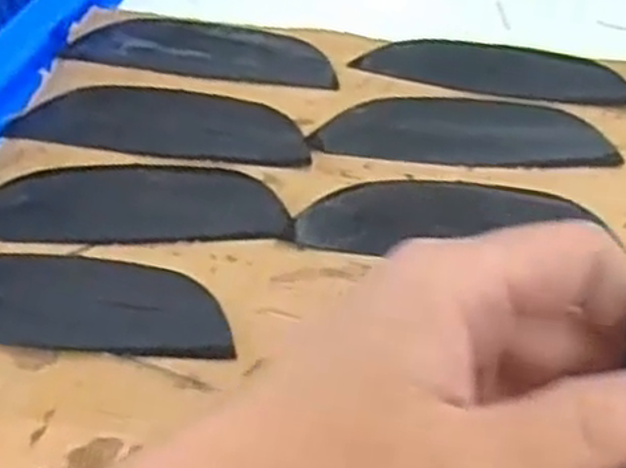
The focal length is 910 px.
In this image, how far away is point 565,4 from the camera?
530 mm

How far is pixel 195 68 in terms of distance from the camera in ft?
1.626

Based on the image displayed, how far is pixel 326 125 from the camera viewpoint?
0.461 m

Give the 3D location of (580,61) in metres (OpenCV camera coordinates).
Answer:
(0.145, -0.094, 0.481)

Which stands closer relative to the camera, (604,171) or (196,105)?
(604,171)

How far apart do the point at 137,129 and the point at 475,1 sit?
0.212 meters

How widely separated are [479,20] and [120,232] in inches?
9.32

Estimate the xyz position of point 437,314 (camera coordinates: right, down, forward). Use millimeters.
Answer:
(24, 16, 175)

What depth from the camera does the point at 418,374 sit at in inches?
6.80

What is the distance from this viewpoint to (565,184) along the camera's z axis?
42.2 centimetres

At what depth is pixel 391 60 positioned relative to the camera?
497mm

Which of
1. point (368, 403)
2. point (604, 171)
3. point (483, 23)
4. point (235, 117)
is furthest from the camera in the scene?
point (483, 23)

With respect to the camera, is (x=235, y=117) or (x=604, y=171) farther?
(x=235, y=117)

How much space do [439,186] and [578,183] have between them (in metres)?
0.067

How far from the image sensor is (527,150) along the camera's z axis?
43.6 cm

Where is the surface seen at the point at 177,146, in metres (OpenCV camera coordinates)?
(-0.065, -0.043, 0.461)

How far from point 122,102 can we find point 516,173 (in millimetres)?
203

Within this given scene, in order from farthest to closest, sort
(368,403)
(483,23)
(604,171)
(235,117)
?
(483,23) > (235,117) > (604,171) > (368,403)

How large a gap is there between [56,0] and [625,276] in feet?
1.376

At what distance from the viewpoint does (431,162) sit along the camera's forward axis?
438mm

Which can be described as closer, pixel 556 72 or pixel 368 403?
pixel 368 403

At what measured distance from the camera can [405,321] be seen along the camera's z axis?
175 millimetres

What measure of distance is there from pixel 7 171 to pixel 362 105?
0.173 m
